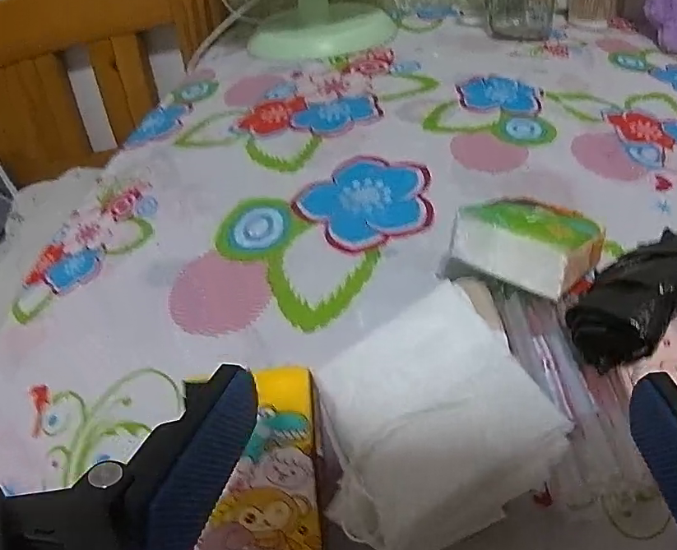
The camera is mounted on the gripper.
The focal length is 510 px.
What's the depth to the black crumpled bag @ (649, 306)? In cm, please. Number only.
15.7

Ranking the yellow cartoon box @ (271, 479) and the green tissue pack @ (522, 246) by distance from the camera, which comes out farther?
green tissue pack

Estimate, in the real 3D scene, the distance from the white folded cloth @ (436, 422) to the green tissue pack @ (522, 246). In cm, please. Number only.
8.6

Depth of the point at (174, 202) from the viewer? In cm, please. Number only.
32.1

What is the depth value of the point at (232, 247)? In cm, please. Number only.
28.2

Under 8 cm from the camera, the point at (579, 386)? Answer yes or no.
No

